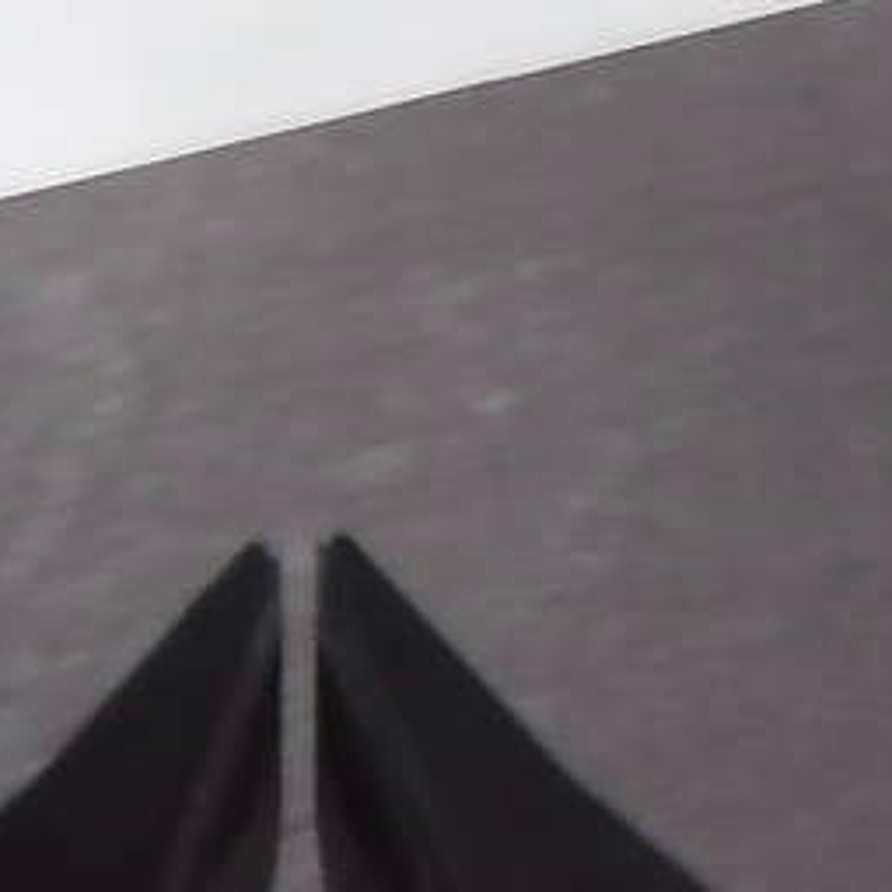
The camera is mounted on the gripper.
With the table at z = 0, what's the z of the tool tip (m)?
0.215

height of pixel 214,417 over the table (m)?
0.000

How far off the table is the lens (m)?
0.293

